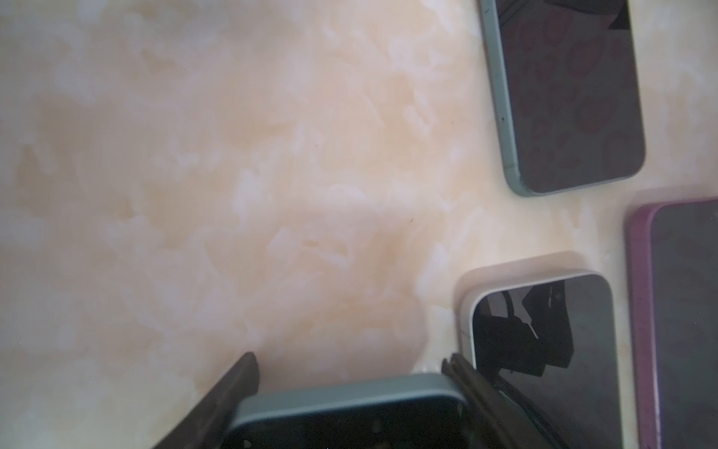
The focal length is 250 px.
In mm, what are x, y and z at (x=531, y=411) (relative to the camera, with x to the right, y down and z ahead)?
(76, 72, 104)

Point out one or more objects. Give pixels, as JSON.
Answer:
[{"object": "grey-green-edged phone", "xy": [346, 400]}]

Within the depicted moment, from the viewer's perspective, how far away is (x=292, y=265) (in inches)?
3.78

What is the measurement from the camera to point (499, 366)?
10.1 cm

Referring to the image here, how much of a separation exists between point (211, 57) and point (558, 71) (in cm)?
13.8

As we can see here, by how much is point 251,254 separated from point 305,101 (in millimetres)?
58

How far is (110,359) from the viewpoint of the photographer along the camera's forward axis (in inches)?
3.40

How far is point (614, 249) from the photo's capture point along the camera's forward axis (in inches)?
4.71

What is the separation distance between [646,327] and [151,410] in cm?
21.5

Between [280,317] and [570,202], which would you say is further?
[570,202]

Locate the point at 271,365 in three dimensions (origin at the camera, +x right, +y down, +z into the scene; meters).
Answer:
(-0.029, 0.050, 0.095)

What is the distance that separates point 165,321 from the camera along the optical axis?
8.9 centimetres

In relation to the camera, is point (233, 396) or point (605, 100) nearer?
point (233, 396)

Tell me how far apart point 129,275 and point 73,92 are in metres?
0.060

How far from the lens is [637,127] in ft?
0.365

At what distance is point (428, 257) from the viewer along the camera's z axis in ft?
0.343

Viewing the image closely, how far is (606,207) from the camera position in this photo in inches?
4.68
